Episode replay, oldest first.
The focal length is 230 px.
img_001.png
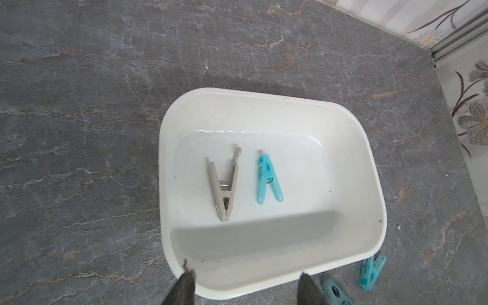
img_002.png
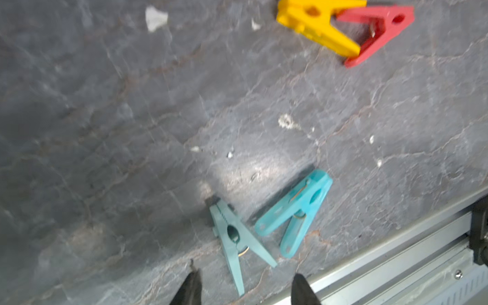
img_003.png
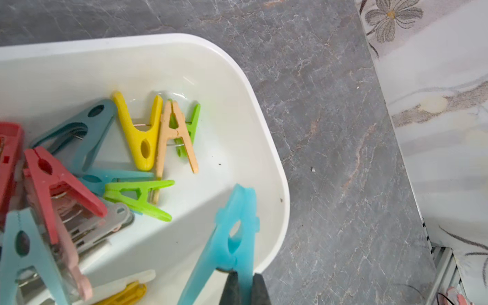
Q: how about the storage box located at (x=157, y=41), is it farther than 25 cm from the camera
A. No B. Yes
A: A
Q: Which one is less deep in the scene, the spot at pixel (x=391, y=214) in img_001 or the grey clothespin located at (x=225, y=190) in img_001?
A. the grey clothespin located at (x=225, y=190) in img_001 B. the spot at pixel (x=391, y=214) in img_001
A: A
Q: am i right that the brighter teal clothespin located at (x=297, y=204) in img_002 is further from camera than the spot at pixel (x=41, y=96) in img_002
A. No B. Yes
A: B
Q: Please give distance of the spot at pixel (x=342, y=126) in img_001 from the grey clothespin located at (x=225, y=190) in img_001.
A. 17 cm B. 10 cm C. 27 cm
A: A
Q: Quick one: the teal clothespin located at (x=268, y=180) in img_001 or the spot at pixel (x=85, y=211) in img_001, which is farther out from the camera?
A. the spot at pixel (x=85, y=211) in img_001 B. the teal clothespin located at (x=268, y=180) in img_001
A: B
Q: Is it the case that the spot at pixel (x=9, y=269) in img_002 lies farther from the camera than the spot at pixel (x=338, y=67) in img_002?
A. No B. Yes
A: A
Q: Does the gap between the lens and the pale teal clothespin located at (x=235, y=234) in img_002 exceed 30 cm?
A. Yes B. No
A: B
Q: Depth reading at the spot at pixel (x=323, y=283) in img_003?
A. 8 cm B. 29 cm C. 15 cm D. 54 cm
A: B
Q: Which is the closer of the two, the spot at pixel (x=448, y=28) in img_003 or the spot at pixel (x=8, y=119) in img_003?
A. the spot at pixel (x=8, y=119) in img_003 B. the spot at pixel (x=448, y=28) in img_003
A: A
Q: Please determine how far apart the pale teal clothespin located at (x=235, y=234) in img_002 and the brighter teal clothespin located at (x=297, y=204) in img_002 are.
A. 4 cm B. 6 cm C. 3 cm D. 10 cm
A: A
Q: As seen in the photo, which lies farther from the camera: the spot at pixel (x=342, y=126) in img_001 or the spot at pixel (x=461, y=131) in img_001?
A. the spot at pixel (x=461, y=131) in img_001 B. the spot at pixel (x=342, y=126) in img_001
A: A
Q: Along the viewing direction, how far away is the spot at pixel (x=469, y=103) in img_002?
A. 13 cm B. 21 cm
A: B
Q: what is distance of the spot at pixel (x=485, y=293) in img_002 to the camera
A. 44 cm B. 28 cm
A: B
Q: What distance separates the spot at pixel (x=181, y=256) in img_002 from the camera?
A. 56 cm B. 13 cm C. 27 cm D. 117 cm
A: B
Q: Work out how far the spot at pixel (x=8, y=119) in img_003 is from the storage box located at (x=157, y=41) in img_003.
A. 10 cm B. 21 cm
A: A
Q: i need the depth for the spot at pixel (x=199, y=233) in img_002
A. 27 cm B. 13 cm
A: B
